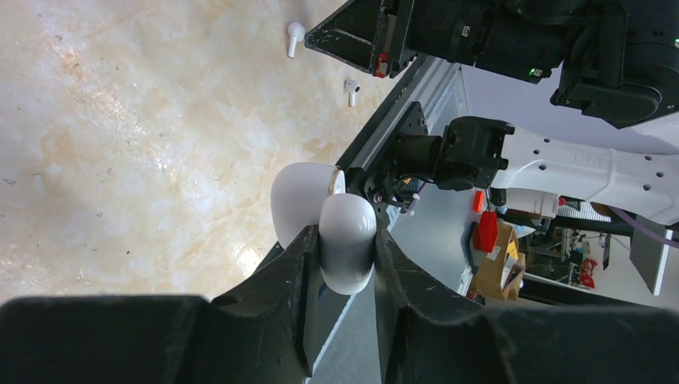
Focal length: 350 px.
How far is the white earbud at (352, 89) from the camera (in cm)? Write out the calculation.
Physical span ≈ 3.1 cm
Endpoints: (352, 79), (352, 106)
Span in the image = 106 - 79 = 27 px
Depth = focal length · physical span / span in the image = 350 · 3.1 / 27 = 40.2 cm
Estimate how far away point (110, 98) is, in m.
0.22
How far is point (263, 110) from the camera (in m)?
0.32
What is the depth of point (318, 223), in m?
0.14
